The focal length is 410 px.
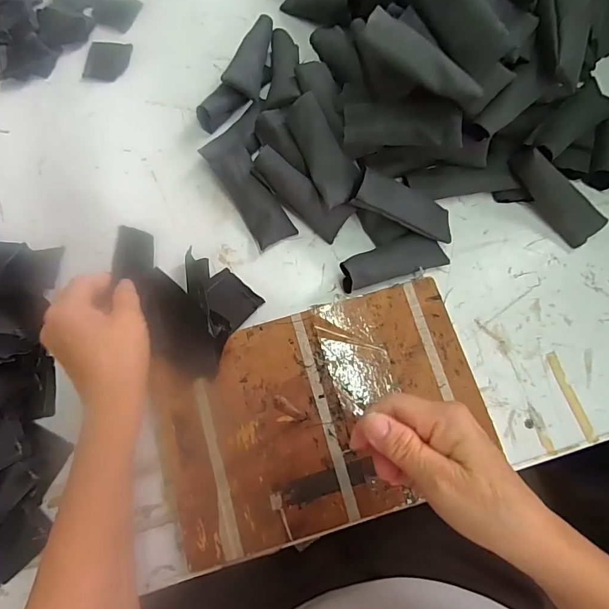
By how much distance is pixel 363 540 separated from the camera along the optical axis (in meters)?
0.420

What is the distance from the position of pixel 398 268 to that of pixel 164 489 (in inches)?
11.09

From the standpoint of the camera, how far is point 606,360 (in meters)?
0.377

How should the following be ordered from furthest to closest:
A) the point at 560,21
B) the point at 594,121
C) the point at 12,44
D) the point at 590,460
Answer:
the point at 590,460, the point at 12,44, the point at 594,121, the point at 560,21

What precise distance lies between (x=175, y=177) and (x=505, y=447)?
411 millimetres

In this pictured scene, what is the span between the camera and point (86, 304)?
0.938 ft

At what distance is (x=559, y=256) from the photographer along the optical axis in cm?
40.3

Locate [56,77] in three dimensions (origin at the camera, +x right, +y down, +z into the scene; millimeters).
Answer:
(-293, -267, 460)

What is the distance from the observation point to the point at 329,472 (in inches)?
13.45

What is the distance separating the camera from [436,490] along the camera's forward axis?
22.6cm

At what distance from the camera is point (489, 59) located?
318mm

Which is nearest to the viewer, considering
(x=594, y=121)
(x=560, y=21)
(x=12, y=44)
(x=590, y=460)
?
(x=560, y=21)

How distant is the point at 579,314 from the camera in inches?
15.18

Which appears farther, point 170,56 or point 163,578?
point 170,56

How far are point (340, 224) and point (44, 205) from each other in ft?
1.035

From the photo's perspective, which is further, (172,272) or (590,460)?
(590,460)

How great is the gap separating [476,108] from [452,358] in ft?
0.717

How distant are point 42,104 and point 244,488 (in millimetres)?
473

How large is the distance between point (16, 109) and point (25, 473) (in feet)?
1.299

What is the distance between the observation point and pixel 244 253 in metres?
0.404

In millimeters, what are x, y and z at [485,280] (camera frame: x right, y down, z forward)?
(174, -24, 396)

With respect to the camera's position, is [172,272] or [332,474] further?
[172,272]

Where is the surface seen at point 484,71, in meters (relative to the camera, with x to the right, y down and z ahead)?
(0.145, -0.187, 0.324)
